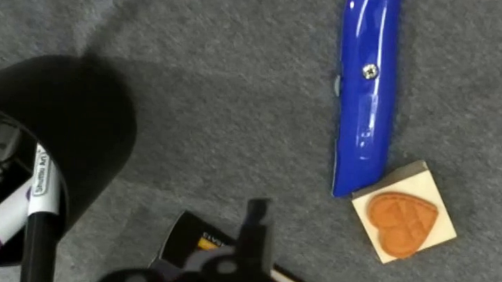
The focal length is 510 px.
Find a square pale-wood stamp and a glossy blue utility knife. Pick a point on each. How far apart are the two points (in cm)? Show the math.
Square pale-wood stamp: at (404, 224), depth: about 32.4 cm
Glossy blue utility knife: at (367, 94), depth: about 29.6 cm
Offset in the image plane: about 8.3 cm
Depth offset = 32.4 - 29.6 = 2.8 cm
Total distance = sqrt(offset in the image plane^2 + depth offset^2) = sqrt(8.3^2 + 2.8^2) = 8.8 cm
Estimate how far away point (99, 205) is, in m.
0.351
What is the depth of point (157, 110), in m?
0.321
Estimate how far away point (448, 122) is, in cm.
31.9
